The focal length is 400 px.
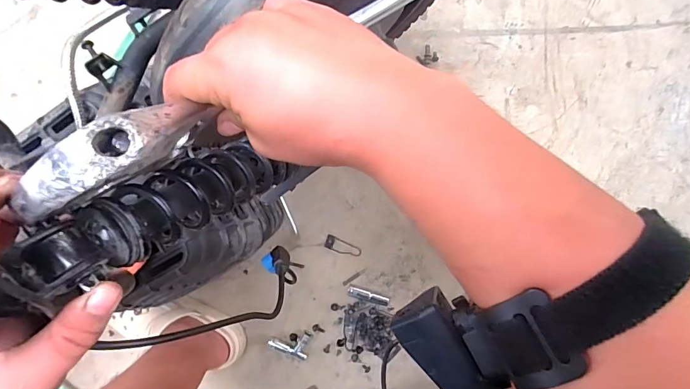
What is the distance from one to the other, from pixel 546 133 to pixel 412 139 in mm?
613

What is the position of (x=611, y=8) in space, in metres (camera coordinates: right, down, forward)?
(0.445, -0.310, 0.658)

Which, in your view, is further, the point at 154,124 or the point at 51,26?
the point at 51,26

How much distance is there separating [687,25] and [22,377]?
929mm

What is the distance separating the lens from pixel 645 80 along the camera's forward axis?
66.6 centimetres

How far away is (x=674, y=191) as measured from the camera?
2.216 feet

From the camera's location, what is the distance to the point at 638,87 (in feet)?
2.193

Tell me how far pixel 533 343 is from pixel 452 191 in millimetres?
66

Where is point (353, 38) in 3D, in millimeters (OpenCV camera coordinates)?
(4, -78, 204)

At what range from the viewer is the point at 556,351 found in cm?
14.6

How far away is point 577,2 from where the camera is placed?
660 mm

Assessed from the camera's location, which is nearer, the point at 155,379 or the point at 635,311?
the point at 635,311

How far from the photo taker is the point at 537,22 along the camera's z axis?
67.3 cm

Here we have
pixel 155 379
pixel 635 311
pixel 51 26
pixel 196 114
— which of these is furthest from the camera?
pixel 51 26

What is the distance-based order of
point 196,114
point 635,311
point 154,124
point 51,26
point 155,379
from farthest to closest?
point 51,26 > point 155,379 > point 196,114 > point 154,124 > point 635,311

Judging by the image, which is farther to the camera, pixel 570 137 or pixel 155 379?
pixel 570 137

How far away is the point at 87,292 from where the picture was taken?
0.669 ft

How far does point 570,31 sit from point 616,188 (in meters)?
0.281

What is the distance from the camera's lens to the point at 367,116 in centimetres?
17.8

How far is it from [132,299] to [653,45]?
896 millimetres

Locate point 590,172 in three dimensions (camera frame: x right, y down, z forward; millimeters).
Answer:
(430, -39, 685)

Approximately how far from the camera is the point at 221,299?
0.776m

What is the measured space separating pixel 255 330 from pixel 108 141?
2.140 ft
